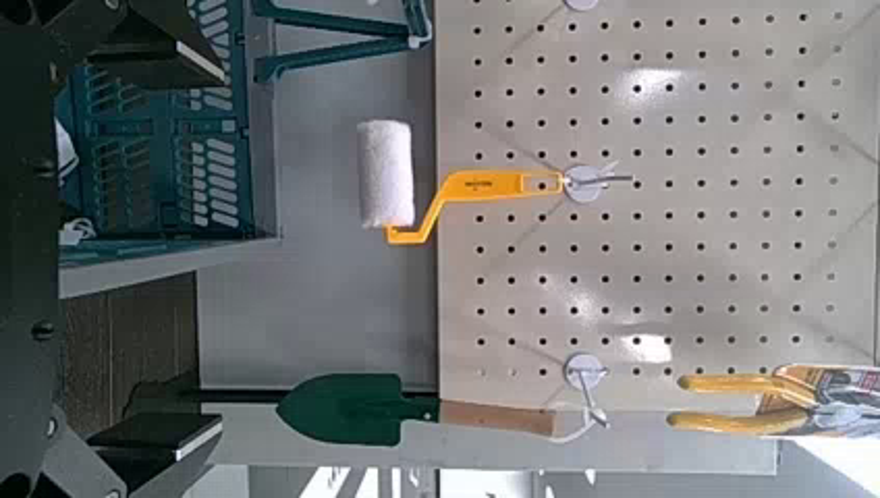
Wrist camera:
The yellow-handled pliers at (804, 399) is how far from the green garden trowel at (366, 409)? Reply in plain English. Roughly 32.4 cm in a straight line.
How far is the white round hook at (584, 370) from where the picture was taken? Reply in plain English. About 42.1 cm from the camera.
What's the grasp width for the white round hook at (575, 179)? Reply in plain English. About 3.2 cm.
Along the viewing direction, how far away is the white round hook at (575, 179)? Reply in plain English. 41.0 cm.
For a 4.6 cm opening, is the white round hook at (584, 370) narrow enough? Yes.
